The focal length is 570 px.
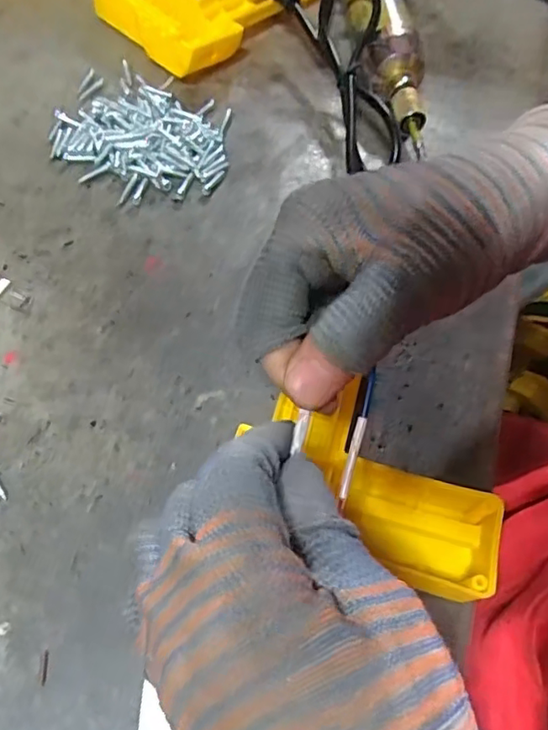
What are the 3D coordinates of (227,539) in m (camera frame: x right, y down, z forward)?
(-0.012, 0.045, 0.141)

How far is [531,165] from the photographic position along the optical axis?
204mm

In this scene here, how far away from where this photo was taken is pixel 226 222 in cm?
34.9

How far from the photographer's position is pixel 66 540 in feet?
0.791

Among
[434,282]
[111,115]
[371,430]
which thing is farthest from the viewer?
[111,115]

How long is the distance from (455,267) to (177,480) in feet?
0.491

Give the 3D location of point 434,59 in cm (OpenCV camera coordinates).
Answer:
(11.3, -21.3, 43.7)

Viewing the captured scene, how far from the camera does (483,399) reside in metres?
0.291

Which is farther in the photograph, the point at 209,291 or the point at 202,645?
the point at 209,291

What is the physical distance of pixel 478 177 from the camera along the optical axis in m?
0.196

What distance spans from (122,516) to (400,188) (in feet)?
0.575

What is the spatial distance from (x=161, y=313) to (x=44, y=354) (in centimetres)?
6.5

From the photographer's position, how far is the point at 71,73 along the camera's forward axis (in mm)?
405

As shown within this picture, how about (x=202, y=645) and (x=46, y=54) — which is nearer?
(x=202, y=645)

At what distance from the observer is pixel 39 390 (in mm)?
279

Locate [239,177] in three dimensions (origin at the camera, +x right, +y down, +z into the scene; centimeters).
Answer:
(-2.3, -11.3, 36.7)

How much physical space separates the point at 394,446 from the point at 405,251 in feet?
0.380

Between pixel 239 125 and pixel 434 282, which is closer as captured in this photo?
pixel 434 282

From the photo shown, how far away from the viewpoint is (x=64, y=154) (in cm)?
36.5

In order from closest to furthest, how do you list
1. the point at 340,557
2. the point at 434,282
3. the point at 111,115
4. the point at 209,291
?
the point at 340,557 < the point at 434,282 < the point at 209,291 < the point at 111,115

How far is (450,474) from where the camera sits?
0.266 metres

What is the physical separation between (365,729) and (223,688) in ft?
0.109

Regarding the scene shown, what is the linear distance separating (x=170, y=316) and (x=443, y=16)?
329 mm
